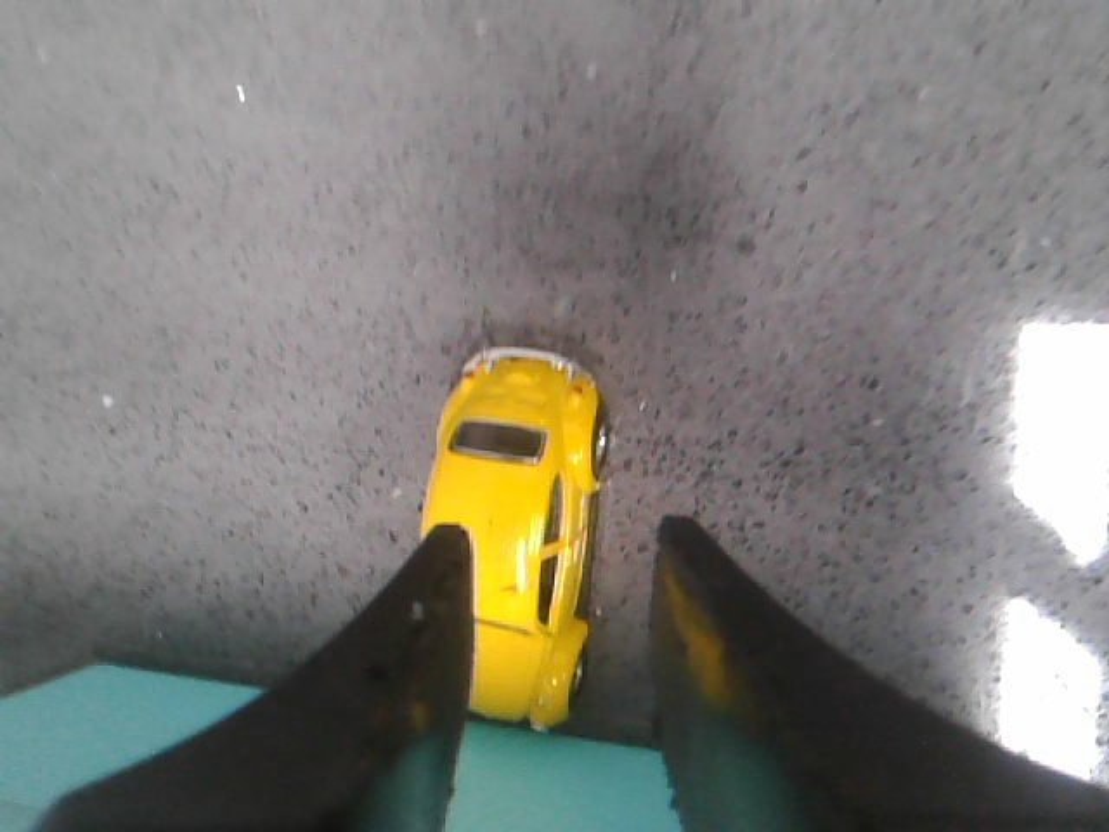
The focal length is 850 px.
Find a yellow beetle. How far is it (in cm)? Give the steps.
Position in the image: (522, 442)
Edges: (490, 716), (529, 351)
Span in pixels = √((529 − 490)² + (716 − 351)²) = 367 px
Actual span ≈ 10.2 cm
Depth = focal length × actual span ÷ span in pixels = 850 × 10.2 ÷ 367 = 23.6 cm
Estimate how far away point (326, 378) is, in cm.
27.0
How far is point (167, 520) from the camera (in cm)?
29.3
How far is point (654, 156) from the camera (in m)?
0.233
